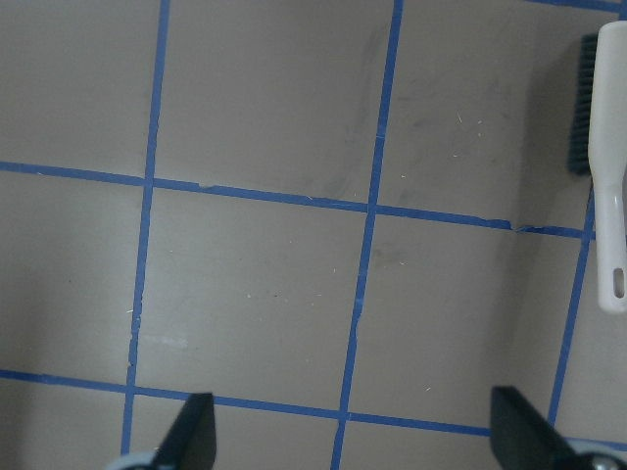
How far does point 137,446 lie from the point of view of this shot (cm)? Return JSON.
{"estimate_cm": 52.9}

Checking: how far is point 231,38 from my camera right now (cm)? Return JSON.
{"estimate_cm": 47.7}

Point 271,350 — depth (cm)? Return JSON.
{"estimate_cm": 51.4}

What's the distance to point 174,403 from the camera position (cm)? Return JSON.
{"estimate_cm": 52.3}

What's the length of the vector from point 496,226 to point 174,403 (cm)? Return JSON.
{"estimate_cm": 41.3}

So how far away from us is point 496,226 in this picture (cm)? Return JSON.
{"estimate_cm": 49.7}

